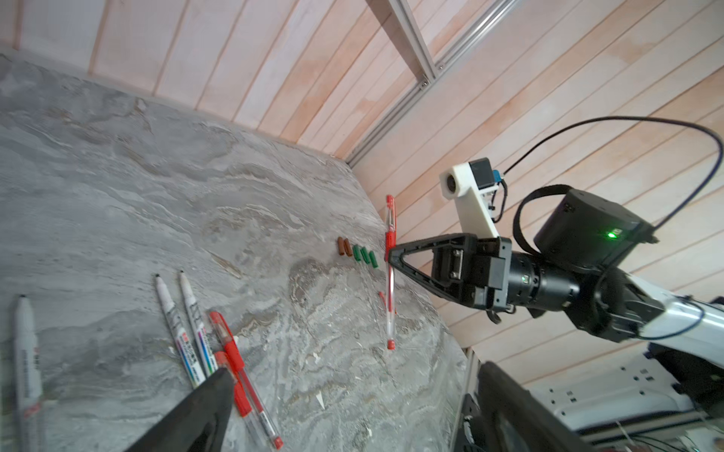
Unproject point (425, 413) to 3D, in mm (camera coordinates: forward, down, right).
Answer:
(457, 307, 126)

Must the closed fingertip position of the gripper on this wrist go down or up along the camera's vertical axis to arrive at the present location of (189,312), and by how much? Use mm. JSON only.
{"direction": "down", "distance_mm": 28}

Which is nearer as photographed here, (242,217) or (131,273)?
(131,273)

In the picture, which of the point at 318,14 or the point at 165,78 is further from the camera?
the point at 318,14

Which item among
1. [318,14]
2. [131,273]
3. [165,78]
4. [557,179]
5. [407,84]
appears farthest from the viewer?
[407,84]

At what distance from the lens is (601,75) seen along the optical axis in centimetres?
61.7

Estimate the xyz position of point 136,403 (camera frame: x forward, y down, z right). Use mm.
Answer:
(204, 130, -176)

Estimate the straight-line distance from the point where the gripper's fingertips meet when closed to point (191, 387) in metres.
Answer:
0.224

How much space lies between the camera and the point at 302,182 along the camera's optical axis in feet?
1.914

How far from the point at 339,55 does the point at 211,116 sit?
0.988ft

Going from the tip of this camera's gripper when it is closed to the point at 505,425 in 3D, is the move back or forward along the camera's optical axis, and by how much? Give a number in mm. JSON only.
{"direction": "back", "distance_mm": 17}

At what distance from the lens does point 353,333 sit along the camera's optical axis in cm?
43.3

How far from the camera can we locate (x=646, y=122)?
0.584 metres

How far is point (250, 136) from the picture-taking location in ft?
1.734

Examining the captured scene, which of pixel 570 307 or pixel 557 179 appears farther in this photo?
pixel 557 179

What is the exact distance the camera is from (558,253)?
0.805 ft

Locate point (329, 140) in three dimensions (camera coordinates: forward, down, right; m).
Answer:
(0.785, -0.263, -0.081)

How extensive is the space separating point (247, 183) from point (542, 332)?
2.726 ft

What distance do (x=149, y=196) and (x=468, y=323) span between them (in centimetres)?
83.3

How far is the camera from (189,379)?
0.237 metres

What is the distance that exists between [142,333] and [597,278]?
42.5 centimetres

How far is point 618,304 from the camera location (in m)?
0.239

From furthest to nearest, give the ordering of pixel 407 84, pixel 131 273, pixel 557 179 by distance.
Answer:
pixel 407 84
pixel 557 179
pixel 131 273

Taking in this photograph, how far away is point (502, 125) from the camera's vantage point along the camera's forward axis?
722 mm

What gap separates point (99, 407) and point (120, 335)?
0.051 m

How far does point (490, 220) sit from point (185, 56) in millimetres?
500

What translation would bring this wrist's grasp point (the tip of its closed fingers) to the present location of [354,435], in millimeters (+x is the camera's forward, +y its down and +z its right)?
(235, 199, -1)
